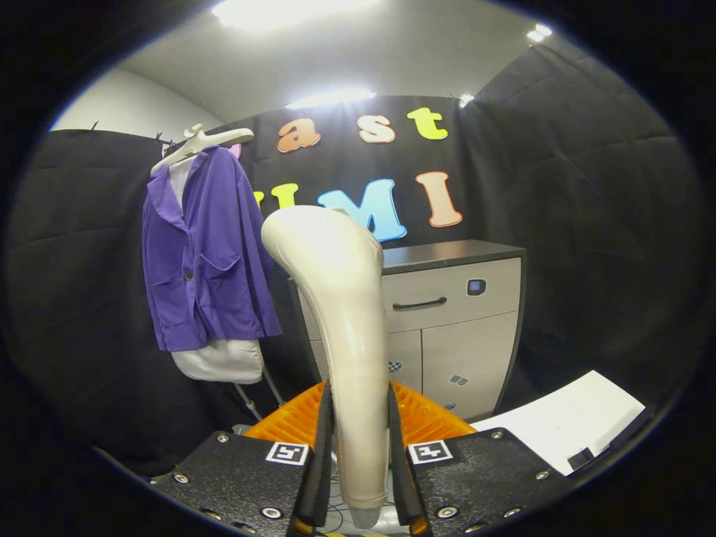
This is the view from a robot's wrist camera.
Please compute the straight-line distance between the grey cabinet at (462, 312) and the purple button-front jacket at (204, 253). I need it in cm. Roughly is fine. Digits only.

59

Please compute the straight-line distance between the surface at (193, 179) and the surface at (341, 180). I need it in cm. Roughly is fine. Digits only.

68

Please compute the straight-line distance between the surface at (403, 128) and the surface at (366, 198). I need it in cm. Roughly is fine. Digits only.

48

